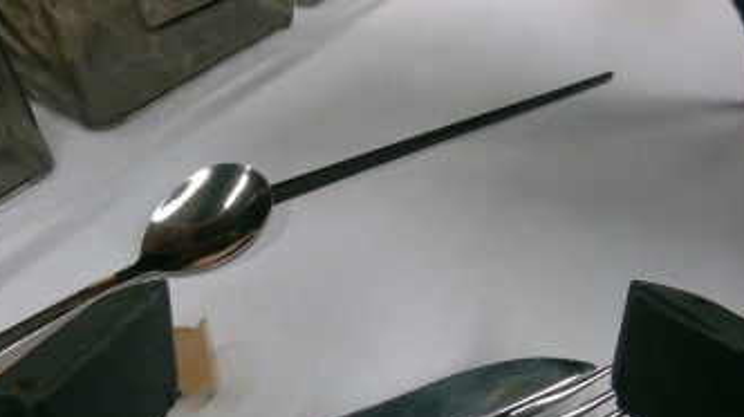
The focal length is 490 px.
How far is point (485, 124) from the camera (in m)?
0.240
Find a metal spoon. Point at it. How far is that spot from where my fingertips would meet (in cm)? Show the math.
Where the fingertips would meet: at (393, 301), depth ≈ 11.4 cm
Metal spoon: at (207, 218), depth ≈ 17.0 cm
Ahead = object depth - fingertip depth = 17.0 - 11.4 = 5.6 cm
Right of the fingertips ≈ -6.0 cm
Down from the fingertips ≈ -2.5 cm
Total distance = √(ahead² + right² + down²) = √(5.6² + (-6.0)² + (-2.5)²) = 8.6 cm
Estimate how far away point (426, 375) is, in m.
0.147
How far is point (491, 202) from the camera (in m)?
0.203
